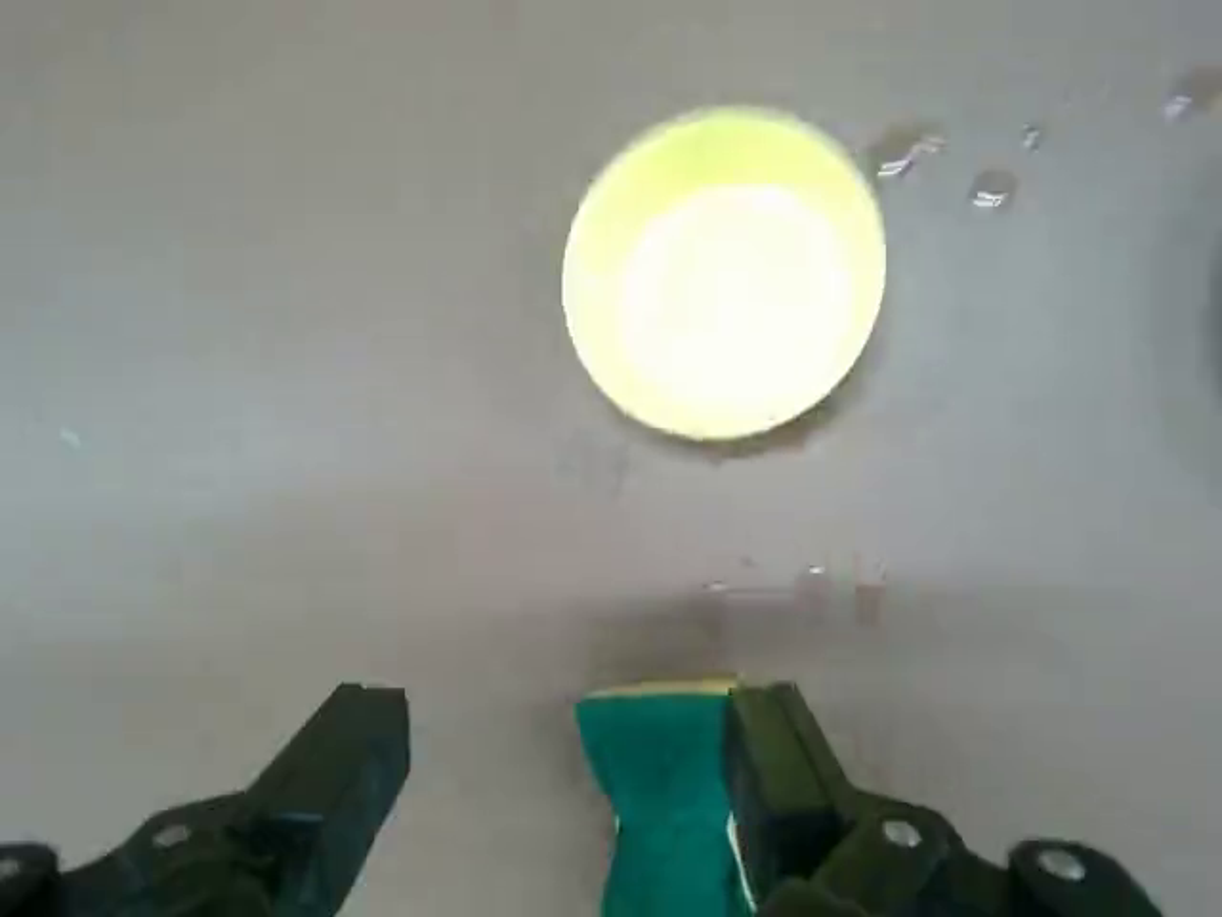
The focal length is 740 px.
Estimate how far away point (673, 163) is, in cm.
28.8
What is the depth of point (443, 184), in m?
0.354
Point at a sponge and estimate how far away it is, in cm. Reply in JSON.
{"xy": [655, 734], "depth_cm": 29.9}
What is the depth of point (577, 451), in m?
0.337
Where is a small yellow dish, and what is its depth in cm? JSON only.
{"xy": [728, 249], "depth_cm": 31.1}
